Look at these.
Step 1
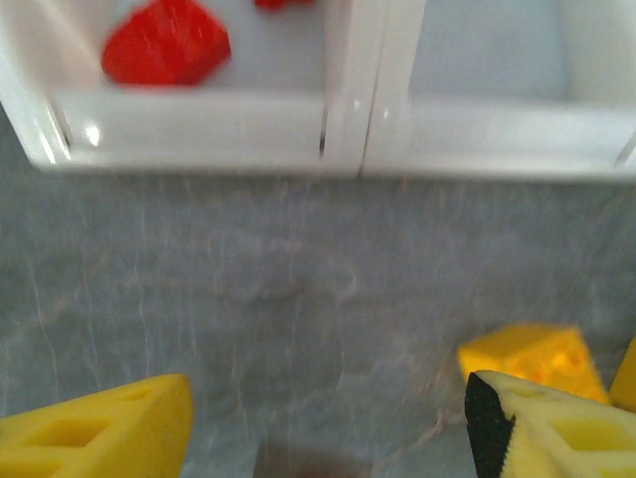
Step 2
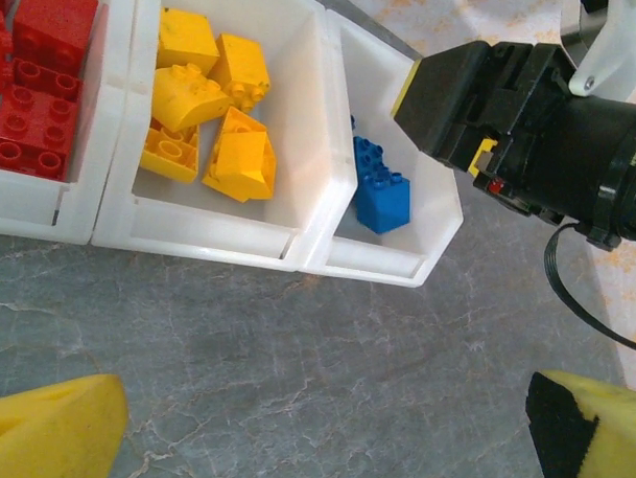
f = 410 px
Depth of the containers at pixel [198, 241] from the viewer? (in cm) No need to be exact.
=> 22 cm
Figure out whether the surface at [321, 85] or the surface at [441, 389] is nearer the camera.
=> the surface at [321, 85]
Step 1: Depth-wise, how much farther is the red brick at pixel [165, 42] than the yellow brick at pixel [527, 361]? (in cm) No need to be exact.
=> 2 cm
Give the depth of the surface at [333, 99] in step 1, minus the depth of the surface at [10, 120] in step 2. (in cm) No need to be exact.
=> -6 cm
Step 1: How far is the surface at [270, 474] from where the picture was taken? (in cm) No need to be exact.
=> 17 cm
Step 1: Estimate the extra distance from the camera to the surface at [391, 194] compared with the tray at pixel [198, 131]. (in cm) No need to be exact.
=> 4 cm
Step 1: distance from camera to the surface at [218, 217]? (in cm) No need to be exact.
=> 18 cm
